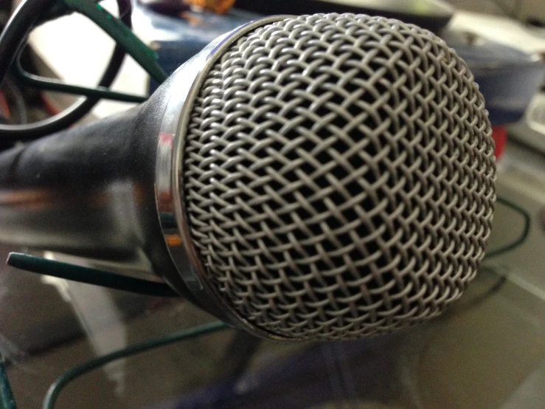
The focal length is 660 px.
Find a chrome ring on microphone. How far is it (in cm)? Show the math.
Position in the image: (175, 170)
Edge pixels: (189, 60), (206, 310)
Span in the image = √((206 − 189)² + (310 − 60)²) = 251 px
Actual span ≈ 4.2 cm
Depth = focal length × actual span / span in the image = 660 × 4.2 / 251 = 11.0 cm
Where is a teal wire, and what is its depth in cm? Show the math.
Position in the image: (88, 275)
Edge pixels: (8, 258), (178, 295)
Span in the image = √((178 − 8)² + (295 − 258)²) = 174 px
Actual span ≈ 3.7 cm
Depth = focal length × actual span / span in the image = 660 × 3.7 / 174 = 14.0 cm
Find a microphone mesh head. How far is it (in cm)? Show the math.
Position in the image: (338, 176)
Edge pixels: (329, 337), (349, 16)
Span in the image = √((349 − 329)² + (337 − 16)²) = 322 px
Actual span ≈ 4.8 cm
Depth = focal length × actual span / span in the image = 660 × 4.8 / 322 = 9.8 cm
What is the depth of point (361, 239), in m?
0.09
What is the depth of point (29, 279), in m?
0.21
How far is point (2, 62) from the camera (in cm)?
13.4
